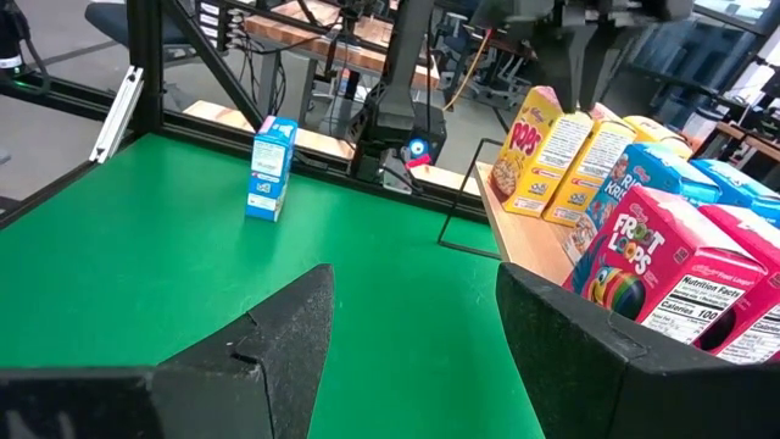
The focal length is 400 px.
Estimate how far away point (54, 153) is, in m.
0.542
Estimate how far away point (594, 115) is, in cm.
40.4
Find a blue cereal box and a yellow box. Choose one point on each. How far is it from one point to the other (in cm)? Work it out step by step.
Blue cereal box: at (274, 139), depth: about 48.0 cm
Yellow box: at (613, 134), depth: about 39.1 cm
Difference in the image plane: about 36.1 cm
Depth difference = 48.0 - 39.1 = 8.9 cm
Total distance = sqrt(difference in the image plane^2 + depth difference^2) = sqrt(36.1^2 + 8.9^2) = 37.2 cm
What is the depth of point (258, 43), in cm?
163.1
